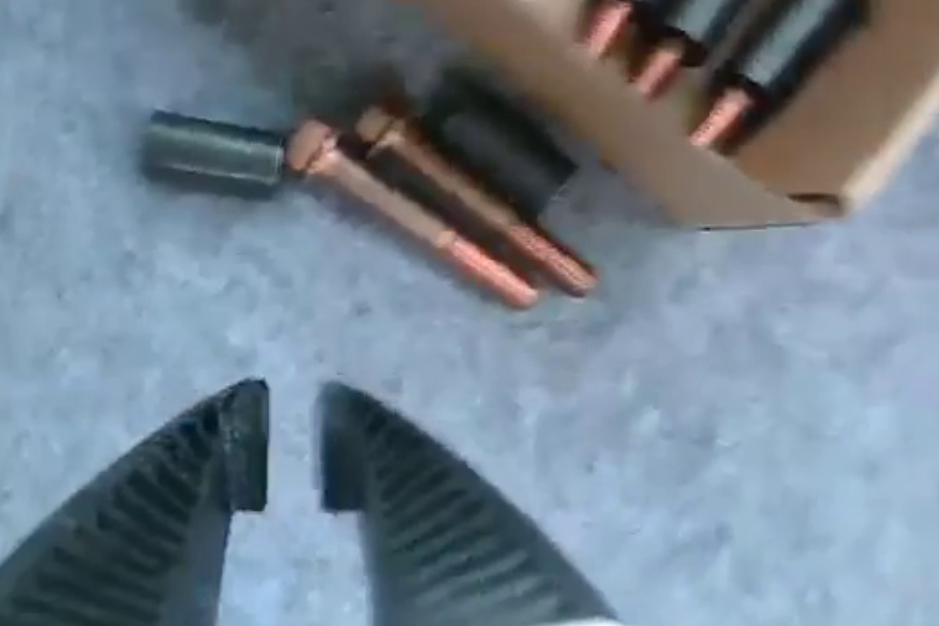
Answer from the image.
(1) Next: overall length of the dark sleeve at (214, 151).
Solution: 1.5in
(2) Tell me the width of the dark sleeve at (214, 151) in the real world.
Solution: 0.6in
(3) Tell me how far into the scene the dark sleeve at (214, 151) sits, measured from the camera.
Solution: 8.3in
